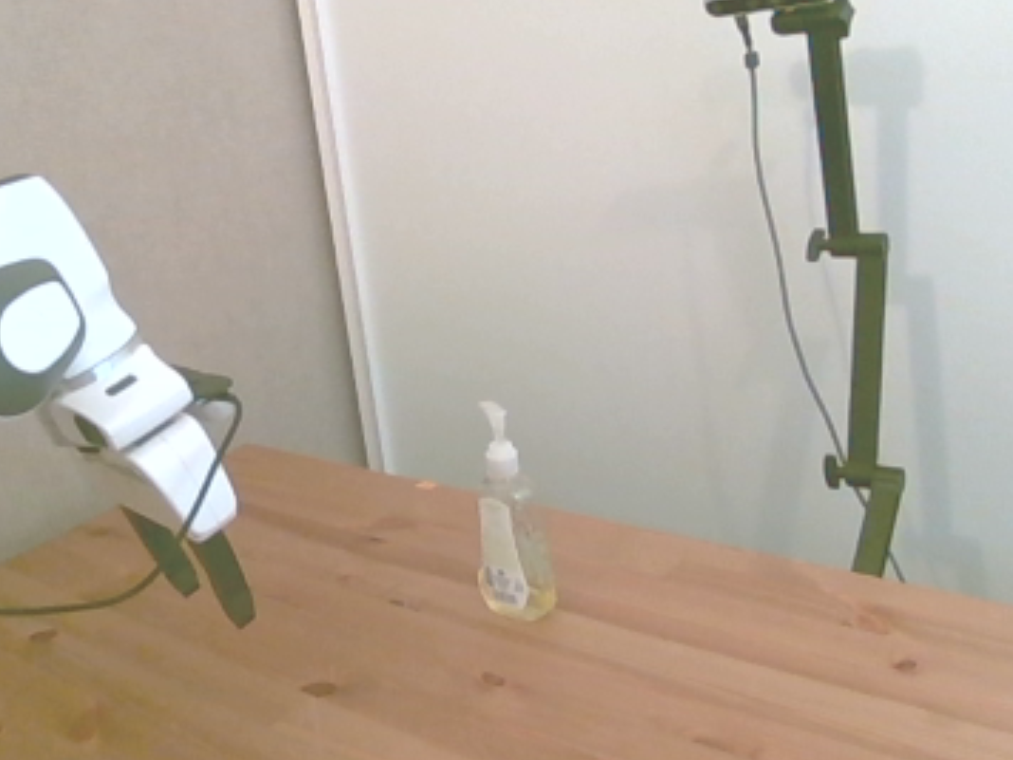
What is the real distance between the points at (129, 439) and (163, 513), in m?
0.076
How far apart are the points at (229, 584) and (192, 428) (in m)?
0.133
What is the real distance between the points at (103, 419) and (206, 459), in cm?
7.0
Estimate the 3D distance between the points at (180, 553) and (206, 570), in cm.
9.7
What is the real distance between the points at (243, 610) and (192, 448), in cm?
15.1
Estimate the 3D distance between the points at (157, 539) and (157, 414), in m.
0.181
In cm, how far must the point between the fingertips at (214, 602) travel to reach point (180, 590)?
4.1
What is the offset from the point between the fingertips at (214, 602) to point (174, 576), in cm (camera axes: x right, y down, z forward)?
-3.5, -1.4, 2.3
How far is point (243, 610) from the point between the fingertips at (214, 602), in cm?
4.9
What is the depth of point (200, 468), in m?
0.727
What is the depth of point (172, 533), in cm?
86.7
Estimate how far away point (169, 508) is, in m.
0.744
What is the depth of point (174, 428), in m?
0.728
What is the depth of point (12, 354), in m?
0.650
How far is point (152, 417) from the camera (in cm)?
71.6
